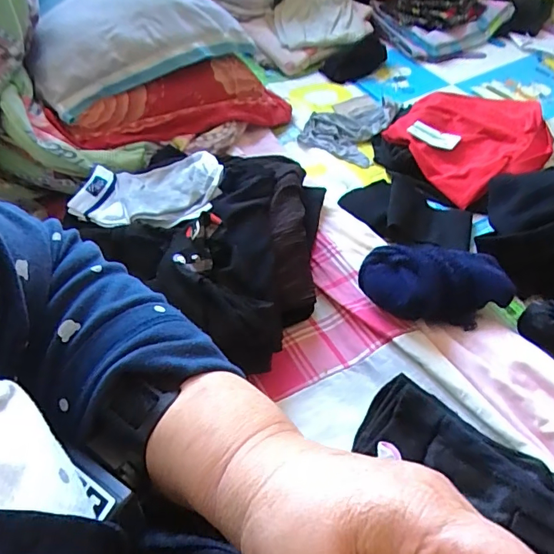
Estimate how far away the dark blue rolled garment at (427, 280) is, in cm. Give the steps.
Opposite edges: (358, 275), (515, 294)
Actual span ~ 19.5 cm
Span in pixels = sqrt((515 - 358)**2 + (294 - 275)**2) = 158 px
Focal length ~ 470 px
Depth = focal length * actual span / span in pixels = 470 * 19.5 / 158 = 58.0 cm
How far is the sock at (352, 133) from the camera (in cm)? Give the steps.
Opposite edges: (298, 137), (370, 163)
Actual span ~ 15.3 cm
Span in pixels = sqrt((370 - 298)**2 + (163 - 137)**2) = 77 px
Depth = focal length * actual span / span in pixels = 470 * 15.3 / 77 = 93.4 cm
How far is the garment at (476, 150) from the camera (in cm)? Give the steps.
Opposite edges: (381, 136), (552, 136)
Actual span ~ 30.9 cm
Span in pixels = 552 - 381 = 171 px
Depth = focal length * actual span / span in pixels = 470 * 30.9 / 171 = 84.9 cm
